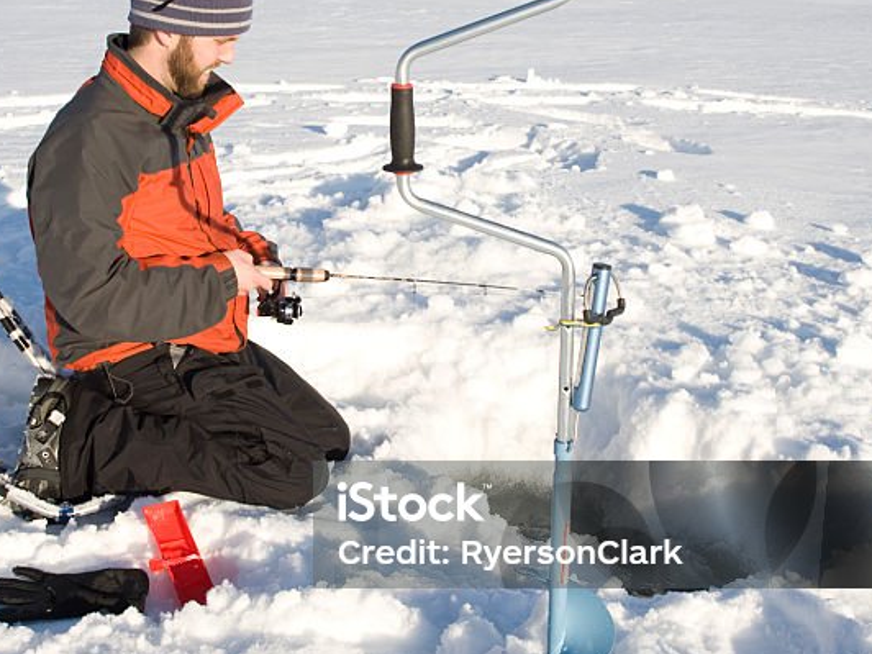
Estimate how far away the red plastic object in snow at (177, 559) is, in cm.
266.6
